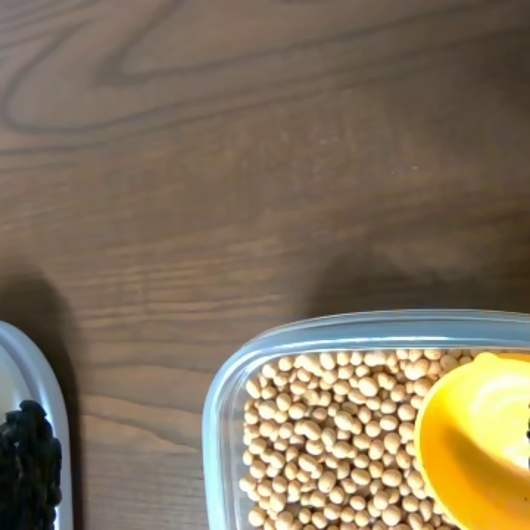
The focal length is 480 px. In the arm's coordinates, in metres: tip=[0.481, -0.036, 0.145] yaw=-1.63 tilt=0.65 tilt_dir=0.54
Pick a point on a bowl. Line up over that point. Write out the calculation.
Bowl: at (517, 336)
Where the gripper would land: (380, 373)
Gap right in the picture ≈ 0.048 m
Gap up in the picture ≈ 0.018 m
Picture right, in the arm's axes = (cos(yaw), sin(yaw)) = (cos(-1.63), sin(-1.63)) = (-0.059, -0.998)
Picture up, in the arm's axes = (-sin(yaw), cos(yaw)) = (0.998, -0.059)
Move = gap right · picture right + gap up · picture up = 0.048 · (-0.059, -0.998) + 0.018 · (0.998, -0.059) = (0.015, -0.049) m
New position = tip + move = (0.481, -0.036) + (0.015, -0.049) = (0.496, -0.085) m
Length of the move = √(0.015² + (-0.049)²) = 0.051 m
Already lined up (within 0.02 m)? 0.051 ≥ 0.02, so no
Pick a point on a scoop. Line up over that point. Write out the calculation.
Scoop: at (471, 440)
Where the gripper would land: (380, 373)
Gap right in the picture ≈ 0.033 m
Gap up in the picture ≈ -0.022 m
Picture right, in the arm's axes = (cos(yaw), sin(yaw)) = (cos(-1.63), sin(-1.63)) = (-0.059, -0.998)
Picture up, in the arm's axes = (-sin(yaw), cos(yaw)) = (0.998, -0.059)
Move = gap right · picture right + gap up · picture up = 0.033 · (-0.059, -0.998) + (-0.022) · (0.998, -0.059) = (-0.024, -0.032) m
New position = tip + move = (0.481, -0.036) + (-0.024, -0.032) = (0.457, -0.068) m
Length of the move = √((-0.024)² + (-0.032)²) = 0.040 m
Already lined up (within 0.02 m)? 0.040 ≥ 0.02, so no
